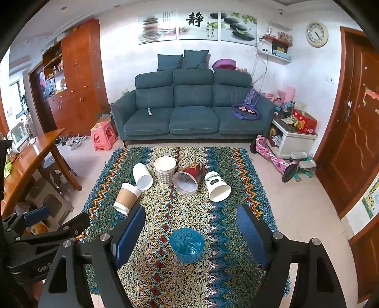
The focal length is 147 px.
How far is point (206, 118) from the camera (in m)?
1.660
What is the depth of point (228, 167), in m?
0.586
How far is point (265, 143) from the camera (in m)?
1.629
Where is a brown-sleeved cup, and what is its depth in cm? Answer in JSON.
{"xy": [127, 198], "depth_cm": 40.1}
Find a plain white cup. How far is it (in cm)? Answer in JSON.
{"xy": [142, 177], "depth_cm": 45.7}
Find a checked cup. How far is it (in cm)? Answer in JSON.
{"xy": [165, 170], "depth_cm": 45.1}
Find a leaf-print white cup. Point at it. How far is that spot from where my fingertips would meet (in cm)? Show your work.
Where the fingertips would meet: pixel (193, 207), depth ~ 12.9 cm
Leaf-print white cup: pixel (217, 187), depth ~ 42.1 cm
Forward = object depth - fingertip depth = 42.1 - 12.9 = 29.2 cm
Right of the fingertips ~ 7.3 cm
Down from the fingertips ~ 2.3 cm
Straight-line distance = sqrt(forward**2 + right**2 + down**2) = sqrt(29.2**2 + 7.3**2 + 2.3**2) = 30.2 cm
